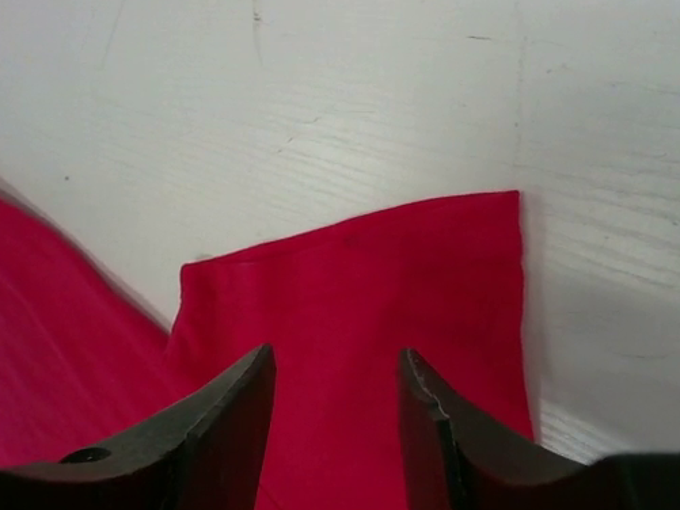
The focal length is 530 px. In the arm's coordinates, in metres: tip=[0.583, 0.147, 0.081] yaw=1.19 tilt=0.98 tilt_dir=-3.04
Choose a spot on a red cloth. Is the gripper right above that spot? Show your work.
Red cloth: pixel (41, 365)
Spot straight below the gripper: (428, 337)
Gap right in the image ≈ -0.299 m
Gap up in the image ≈ -0.044 m
Image right, in the arm's axes = (cos(yaw), sin(yaw)) = (cos(1.19), sin(1.19)) = (0.372, 0.928)
Image up, in the arm's axes = (-sin(yaw), cos(yaw)) = (-0.928, 0.372)
Move = gap right * image right + gap up * image up = -0.299 * (0.372, 0.928) + (-0.044) * (-0.928, 0.372) = (-0.070, -0.294) m
Target = tip + move = (0.583, 0.147) + (-0.070, -0.294) = (0.513, -0.147) m
Length of the move = sqrt((-0.070)^2 + (-0.294)^2) = 0.302 m
Lined up (within 0.02 m)? 0.302 >= 0.02, so no
